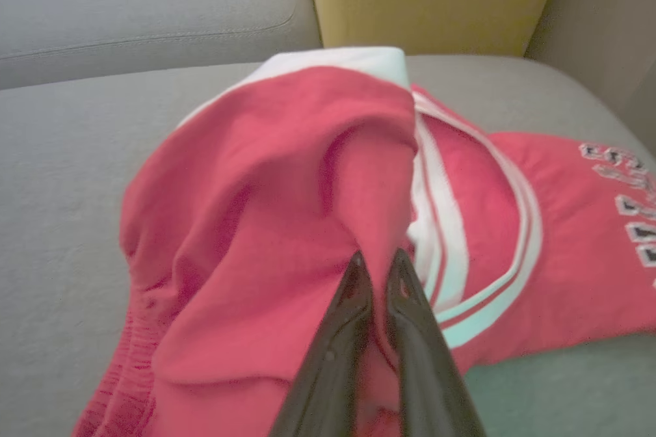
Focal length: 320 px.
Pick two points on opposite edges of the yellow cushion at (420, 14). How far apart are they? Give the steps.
Actual span ~ 31.2 cm
Edges: (317, 14), (540, 14)
Span in the image = 540 - 317 = 223 px
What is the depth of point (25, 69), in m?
0.400
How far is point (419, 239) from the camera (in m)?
0.177
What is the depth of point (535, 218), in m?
0.186
